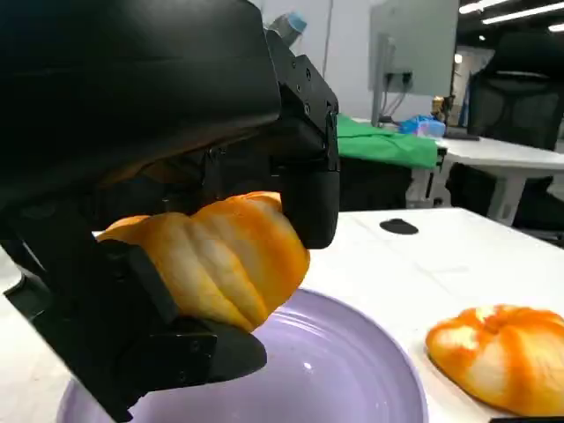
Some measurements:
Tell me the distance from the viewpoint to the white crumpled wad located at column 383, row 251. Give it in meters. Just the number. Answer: no white crumpled wad in this image
what's the gap in depth from the plate located at column 345, row 369 to point column 449, row 305
Give it in meters. Just the number. Answer: 0.099
If I'm looking through this camera, how far away is the roll located at column 497, row 352 (meters)? Just the number. Answer: 0.223
